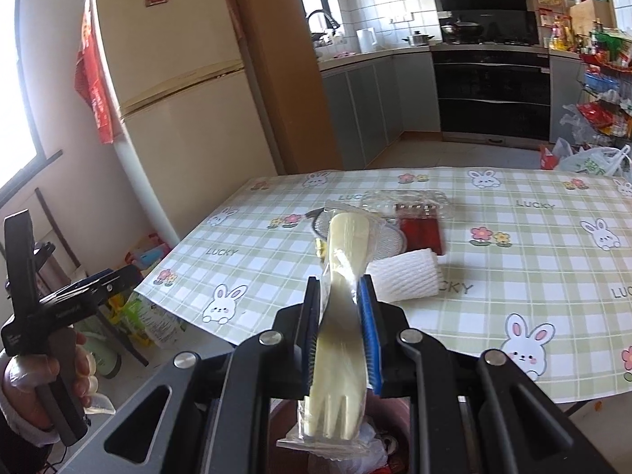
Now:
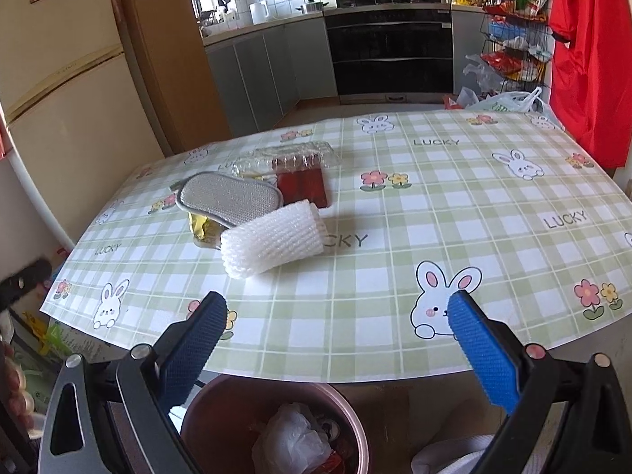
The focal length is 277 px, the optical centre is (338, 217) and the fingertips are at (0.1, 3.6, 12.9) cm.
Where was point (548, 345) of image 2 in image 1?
[590, 396]
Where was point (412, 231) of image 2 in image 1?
[508, 287]
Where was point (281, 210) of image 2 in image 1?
[408, 254]
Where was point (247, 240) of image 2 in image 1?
[379, 276]
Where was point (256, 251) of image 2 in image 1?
[385, 287]
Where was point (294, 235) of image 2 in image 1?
[418, 278]
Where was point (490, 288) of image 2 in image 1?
[559, 343]
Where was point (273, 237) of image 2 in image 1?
[401, 277]
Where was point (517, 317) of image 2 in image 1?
[573, 369]
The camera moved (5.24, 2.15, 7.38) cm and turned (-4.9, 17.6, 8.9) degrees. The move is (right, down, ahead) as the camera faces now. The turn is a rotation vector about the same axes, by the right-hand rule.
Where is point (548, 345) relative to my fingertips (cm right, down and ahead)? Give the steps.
In image 1: (590, 396)
Lens distortion: too large to triangulate
Estimated depth ≈ 19.2 cm
Right of the camera ≈ 20.9 cm
Down from the camera ≈ 12.7 cm
Offset = (right, down, depth) - fingertips = (20.9, 12.7, 19.2) - (0.1, 3.6, 12.9) = (20.8, 9.1, 6.3) cm
Between the fingers? no
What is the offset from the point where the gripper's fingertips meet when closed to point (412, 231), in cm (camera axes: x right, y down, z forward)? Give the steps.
In image 1: (508, 287)
Lens distortion: too large to triangulate
Estimated depth ≈ 33.9 cm
Right of the camera ≈ 9.4 cm
Down from the camera ≈ 1.8 cm
Offset = (right, down, depth) - fingertips = (9.4, 1.8, 33.9) - (0.1, 3.6, 12.9) = (9.3, -1.8, 21.0) cm
Between the fingers? no
